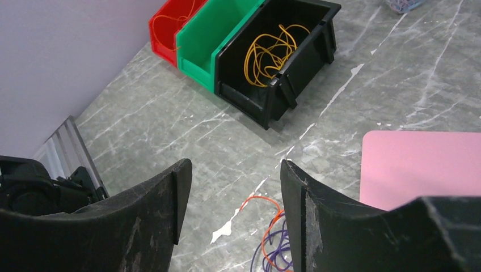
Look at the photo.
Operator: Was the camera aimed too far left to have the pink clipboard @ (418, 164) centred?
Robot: Yes
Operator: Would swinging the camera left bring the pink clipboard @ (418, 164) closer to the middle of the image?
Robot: No
